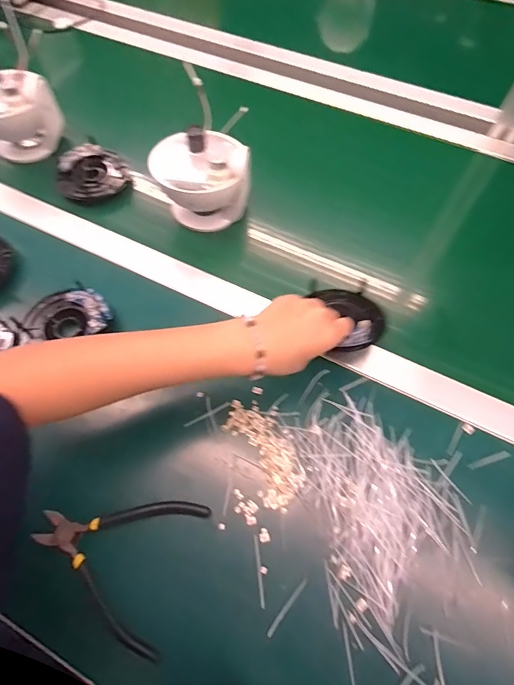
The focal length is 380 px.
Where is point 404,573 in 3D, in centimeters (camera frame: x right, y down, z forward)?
(12.9, 20.3, 33.5)

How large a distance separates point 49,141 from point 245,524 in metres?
0.61

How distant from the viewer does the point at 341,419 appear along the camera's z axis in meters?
0.40

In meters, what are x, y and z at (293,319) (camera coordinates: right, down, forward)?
(0.031, -0.020, 0.323)

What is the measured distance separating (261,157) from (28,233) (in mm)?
402

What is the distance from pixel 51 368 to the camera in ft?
0.93

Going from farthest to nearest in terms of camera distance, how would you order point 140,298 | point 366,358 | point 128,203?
point 140,298
point 128,203
point 366,358

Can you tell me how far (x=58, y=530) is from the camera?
33.8cm

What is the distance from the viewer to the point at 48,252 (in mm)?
516

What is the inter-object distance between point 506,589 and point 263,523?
0.713 ft

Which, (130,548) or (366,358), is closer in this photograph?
(130,548)

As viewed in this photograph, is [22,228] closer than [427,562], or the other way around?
[427,562]

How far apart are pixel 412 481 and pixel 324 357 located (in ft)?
0.51

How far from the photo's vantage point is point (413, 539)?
1.135 ft

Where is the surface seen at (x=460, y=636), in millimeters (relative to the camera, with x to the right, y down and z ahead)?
(169, 244, 316)

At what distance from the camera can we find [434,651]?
312 millimetres

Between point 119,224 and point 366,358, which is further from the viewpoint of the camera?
point 119,224

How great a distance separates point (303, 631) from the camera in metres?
0.32

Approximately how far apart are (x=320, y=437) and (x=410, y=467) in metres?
0.09

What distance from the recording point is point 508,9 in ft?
2.94

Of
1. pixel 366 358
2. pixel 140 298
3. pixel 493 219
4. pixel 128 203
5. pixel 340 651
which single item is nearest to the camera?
pixel 340 651

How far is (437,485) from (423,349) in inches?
25.25

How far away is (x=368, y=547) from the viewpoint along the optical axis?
0.34 metres
